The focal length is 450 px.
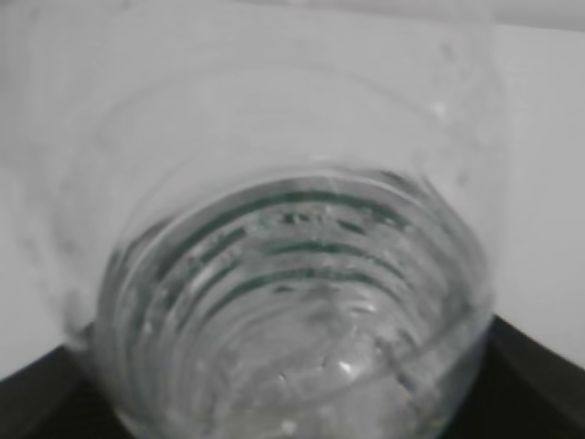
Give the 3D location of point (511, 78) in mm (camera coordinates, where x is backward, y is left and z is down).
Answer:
(-273, -131, -76)

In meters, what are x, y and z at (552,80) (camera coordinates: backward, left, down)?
(-0.262, -0.149, -0.071)

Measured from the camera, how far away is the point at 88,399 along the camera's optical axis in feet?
0.238

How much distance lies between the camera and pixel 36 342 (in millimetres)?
173

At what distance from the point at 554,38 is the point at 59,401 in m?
0.342

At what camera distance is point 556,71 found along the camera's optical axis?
10.57 inches

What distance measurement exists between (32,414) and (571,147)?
0.776 feet

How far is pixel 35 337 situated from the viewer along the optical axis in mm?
176

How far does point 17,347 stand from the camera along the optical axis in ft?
0.566

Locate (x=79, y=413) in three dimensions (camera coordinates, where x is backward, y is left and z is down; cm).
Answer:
(-6.9, 3.3, 3.2)

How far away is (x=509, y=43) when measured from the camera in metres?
0.307

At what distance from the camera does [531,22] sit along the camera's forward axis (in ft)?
1.098

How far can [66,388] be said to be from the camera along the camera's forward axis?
70mm

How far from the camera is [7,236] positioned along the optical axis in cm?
23.7
